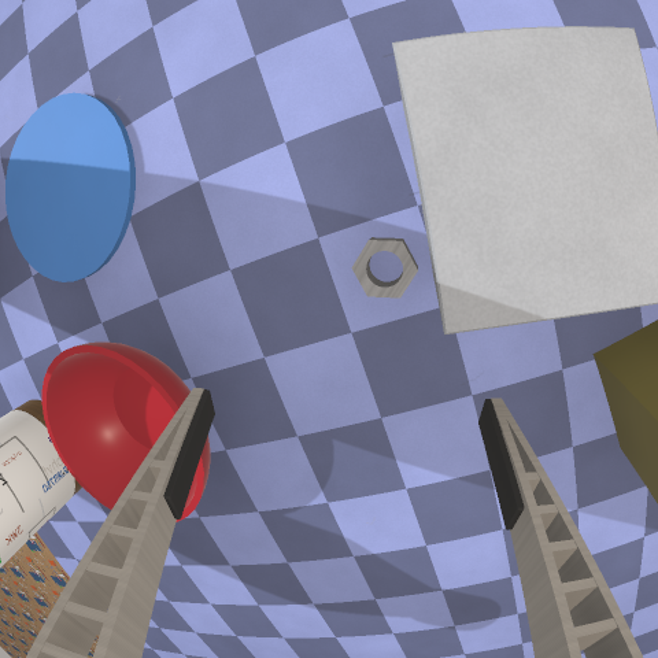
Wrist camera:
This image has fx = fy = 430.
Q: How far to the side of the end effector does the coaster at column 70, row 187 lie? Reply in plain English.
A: About 125 mm to the left.
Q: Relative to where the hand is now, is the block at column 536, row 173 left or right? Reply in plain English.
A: Right, as far as I can tell.
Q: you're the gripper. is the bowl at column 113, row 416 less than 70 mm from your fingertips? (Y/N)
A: N
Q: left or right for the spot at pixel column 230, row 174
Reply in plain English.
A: Going by the photo, left.
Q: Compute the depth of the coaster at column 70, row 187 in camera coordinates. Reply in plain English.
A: 156 mm, roughly.
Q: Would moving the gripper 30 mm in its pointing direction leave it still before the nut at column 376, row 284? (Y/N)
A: Y
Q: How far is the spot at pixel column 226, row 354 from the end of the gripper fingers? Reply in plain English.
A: That's about 81 mm.
